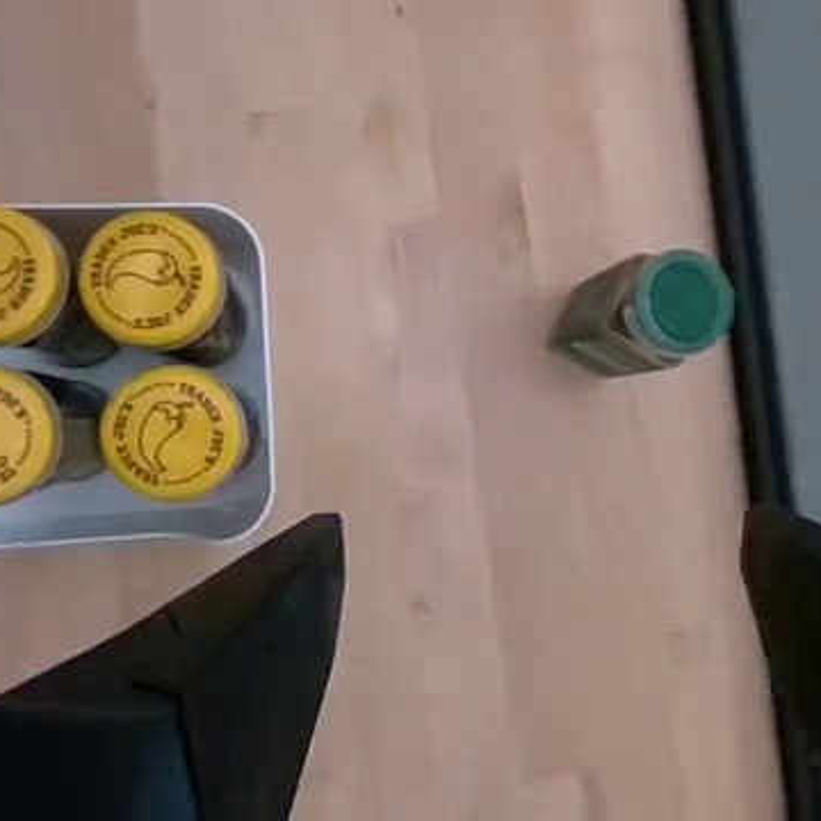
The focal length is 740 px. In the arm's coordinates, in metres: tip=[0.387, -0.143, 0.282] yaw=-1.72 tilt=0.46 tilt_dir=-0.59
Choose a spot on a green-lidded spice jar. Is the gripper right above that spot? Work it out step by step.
Green-lidded spice jar: pixel (651, 311)
Where the gripper would land: (373, 482)
Gap right in the picture ≈ 0.106 m
Gap up in the picture ≈ 0.075 m
Picture right, in the arm's axes = (cos(yaw), sin(yaw)) = (cos(-1.72), sin(-1.72)) = (-0.149, -0.989)
Picture up, in the arm's axes = (-sin(yaw), cos(yaw)) = (0.989, -0.149)
Move = gap right * picture right + gap up * picture up = 0.106 * (-0.149, -0.989) + 0.075 * (0.989, -0.149) = (0.058, -0.116) m
New position = tip + move = (0.387, -0.143) + (0.058, -0.116) = (0.445, -0.259) m
Length of the move = sqrt(0.058^2 + (-0.116)^2) = 0.130 m
Lined up (within 0.02 m)? 0.130 >= 0.02, so no
